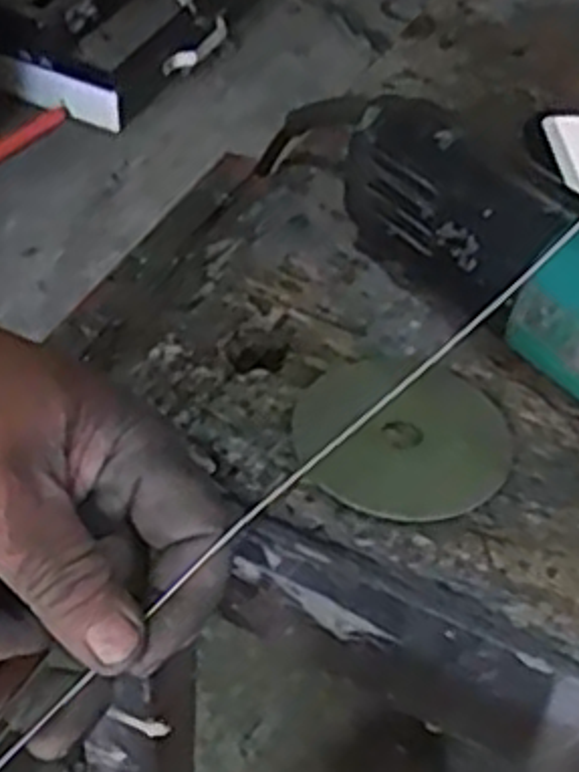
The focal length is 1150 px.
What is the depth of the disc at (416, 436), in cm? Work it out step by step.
Endpoints: (291, 440), (513, 440)
True size ≈ 8.7 cm
Size in the image = 513 - 291 = 222 px
Distance = focal length × true size / size in the image = 1150 × 8.7 / 222 = 45.1 cm
